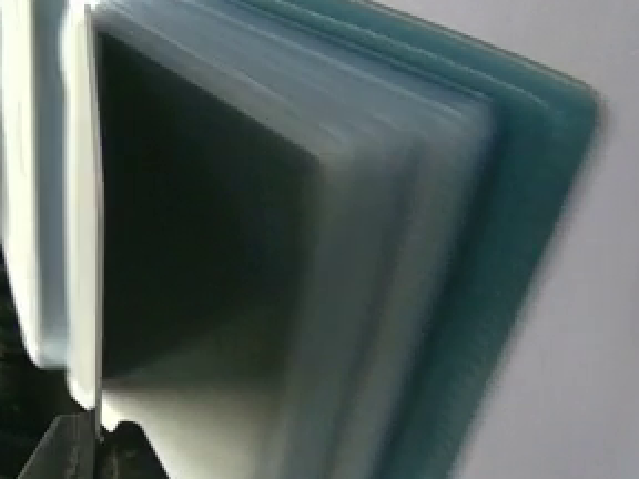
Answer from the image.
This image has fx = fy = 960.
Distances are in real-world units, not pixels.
Kindly provide the distance between the spot at pixel (593, 191) and the spot at pixel (575, 411). Reply in plain English.
About 5.7in, straight-line.
Which one is farther, camera-wise: the spot at pixel (560, 395) or the spot at pixel (61, 477)? Reply in plain English.
I'd go with the spot at pixel (560, 395).
Need depth of the spot at pixel (593, 191) from the camera. Reply in plain English.
Somewhere near 25.0in.
Tell me the distance from the viewpoint to the spot at pixel (575, 411). Reply in plain English.
That's 26.2in.
